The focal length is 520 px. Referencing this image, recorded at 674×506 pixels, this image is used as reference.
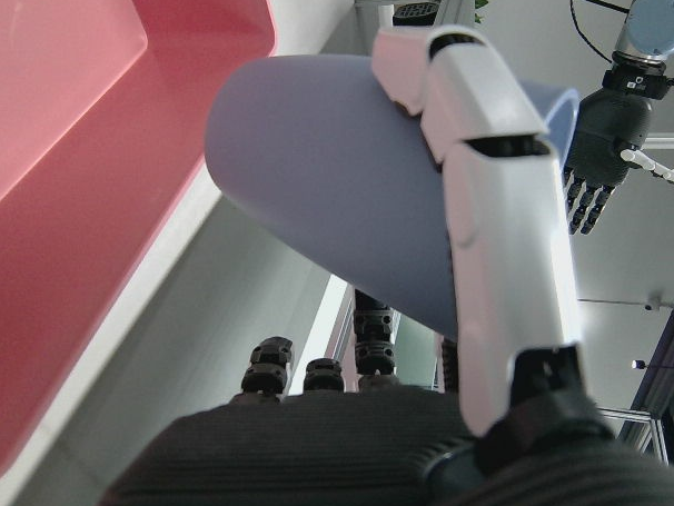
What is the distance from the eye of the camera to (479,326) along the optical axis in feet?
0.26

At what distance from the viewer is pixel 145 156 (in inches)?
11.63

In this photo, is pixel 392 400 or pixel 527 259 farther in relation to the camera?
pixel 392 400

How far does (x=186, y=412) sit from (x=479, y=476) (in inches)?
17.09

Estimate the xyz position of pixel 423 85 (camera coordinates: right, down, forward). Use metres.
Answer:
(0.017, -0.034, 0.104)

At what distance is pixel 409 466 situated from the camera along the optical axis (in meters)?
0.08

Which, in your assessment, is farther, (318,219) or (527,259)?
(318,219)

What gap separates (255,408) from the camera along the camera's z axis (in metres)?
0.10

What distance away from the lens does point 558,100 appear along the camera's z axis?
0.402 feet

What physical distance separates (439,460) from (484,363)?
18 millimetres

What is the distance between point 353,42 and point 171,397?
0.73 meters

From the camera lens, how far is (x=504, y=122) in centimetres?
8.5

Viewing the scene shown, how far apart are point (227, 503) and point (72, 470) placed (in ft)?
1.06

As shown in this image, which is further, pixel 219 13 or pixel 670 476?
pixel 219 13

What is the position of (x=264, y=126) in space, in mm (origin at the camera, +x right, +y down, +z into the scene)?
(-22, -38, 156)

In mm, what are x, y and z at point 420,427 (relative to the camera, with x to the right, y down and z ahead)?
(15, 32, 94)

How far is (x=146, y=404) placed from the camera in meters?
0.41

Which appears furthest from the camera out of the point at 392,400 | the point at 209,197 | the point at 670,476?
the point at 209,197

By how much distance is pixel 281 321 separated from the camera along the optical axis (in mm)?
678

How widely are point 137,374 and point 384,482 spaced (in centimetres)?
36.3

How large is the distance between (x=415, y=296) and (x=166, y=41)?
0.34 metres

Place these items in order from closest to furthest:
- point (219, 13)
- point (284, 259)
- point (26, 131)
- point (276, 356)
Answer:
point (276, 356) → point (26, 131) → point (219, 13) → point (284, 259)

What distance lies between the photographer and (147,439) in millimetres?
415
